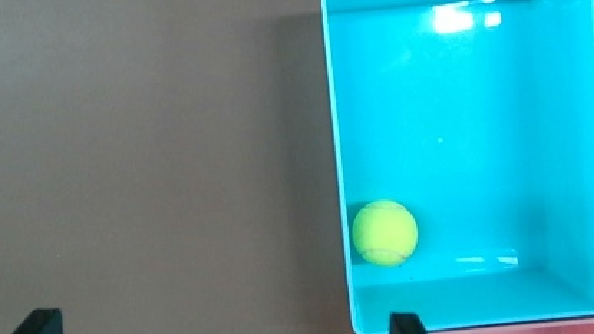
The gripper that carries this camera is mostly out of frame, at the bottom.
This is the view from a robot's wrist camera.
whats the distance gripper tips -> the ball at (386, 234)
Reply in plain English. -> 0.399m.
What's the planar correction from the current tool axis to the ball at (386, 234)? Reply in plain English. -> It's 0.130m to the right and 0.091m down in the gripper's frame.
